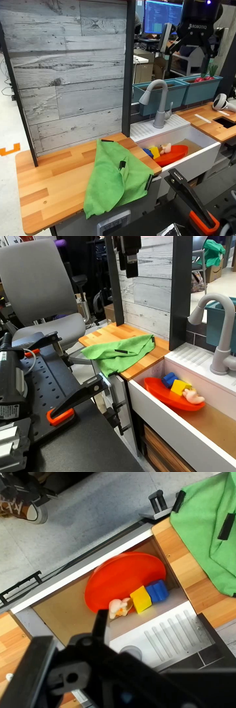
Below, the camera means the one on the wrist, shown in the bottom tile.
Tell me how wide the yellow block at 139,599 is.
about 4.1 cm
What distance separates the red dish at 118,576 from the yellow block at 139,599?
about 7.5 cm
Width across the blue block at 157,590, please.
about 4.1 cm
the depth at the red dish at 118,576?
about 51.9 cm
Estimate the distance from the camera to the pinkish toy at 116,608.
about 53.6 cm
